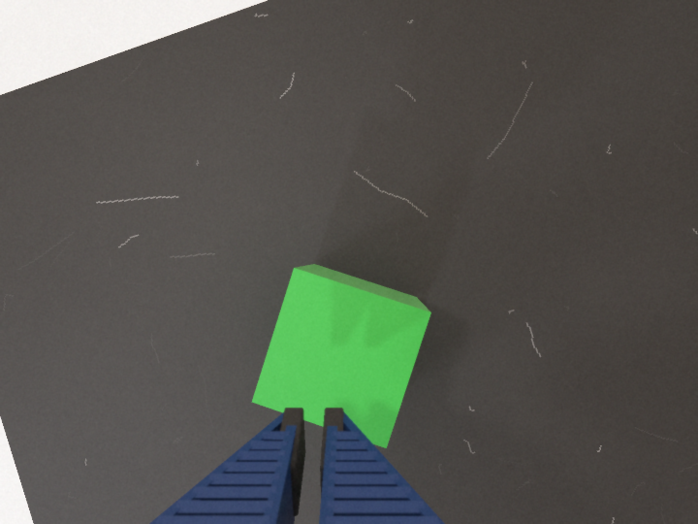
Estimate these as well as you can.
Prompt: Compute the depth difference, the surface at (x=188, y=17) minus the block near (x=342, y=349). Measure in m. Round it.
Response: 0.05 m.

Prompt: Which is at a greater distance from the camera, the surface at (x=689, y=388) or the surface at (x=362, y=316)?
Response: The surface at (x=689, y=388).

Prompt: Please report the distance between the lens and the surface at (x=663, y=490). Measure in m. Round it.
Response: 0.19 m.

